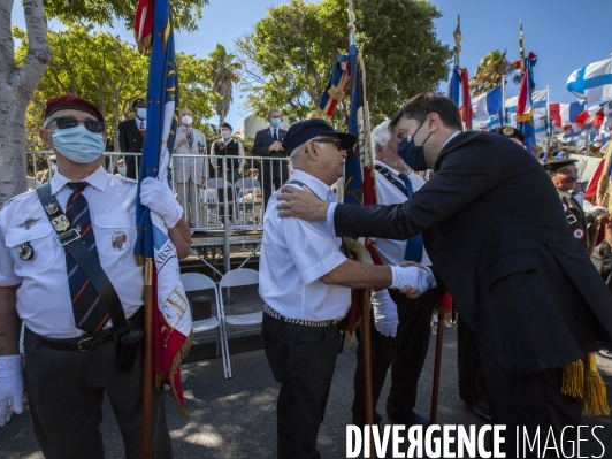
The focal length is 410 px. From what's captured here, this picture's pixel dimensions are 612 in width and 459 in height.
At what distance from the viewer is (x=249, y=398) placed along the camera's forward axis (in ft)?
12.2

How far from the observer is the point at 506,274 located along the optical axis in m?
1.59

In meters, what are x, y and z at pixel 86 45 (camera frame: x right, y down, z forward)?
(-8.24, -6.91, 15.25)

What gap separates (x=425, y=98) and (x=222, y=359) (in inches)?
139

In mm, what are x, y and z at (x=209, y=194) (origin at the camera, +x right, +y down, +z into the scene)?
(-1908, -684, 8084)

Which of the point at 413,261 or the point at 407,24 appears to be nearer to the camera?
the point at 413,261

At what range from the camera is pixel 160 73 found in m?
2.16

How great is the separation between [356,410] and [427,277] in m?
1.25

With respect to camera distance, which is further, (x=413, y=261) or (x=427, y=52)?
(x=427, y=52)

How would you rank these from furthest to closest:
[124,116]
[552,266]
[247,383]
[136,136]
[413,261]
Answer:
[124,116]
[136,136]
[247,383]
[413,261]
[552,266]

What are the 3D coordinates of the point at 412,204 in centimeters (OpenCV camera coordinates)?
(47, -11, 179)

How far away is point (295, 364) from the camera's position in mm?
2127

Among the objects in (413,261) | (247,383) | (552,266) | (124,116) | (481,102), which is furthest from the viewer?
(124,116)

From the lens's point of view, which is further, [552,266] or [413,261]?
[413,261]

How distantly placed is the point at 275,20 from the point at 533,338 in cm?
1697

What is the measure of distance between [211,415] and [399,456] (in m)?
1.55

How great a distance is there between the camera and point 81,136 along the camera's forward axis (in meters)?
1.97

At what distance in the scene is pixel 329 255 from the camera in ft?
6.46

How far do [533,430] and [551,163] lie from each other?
3271 millimetres

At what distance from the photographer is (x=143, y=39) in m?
2.24

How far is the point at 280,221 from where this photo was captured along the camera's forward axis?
214cm

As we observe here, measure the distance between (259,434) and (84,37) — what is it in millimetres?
16589

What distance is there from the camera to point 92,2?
24.4ft
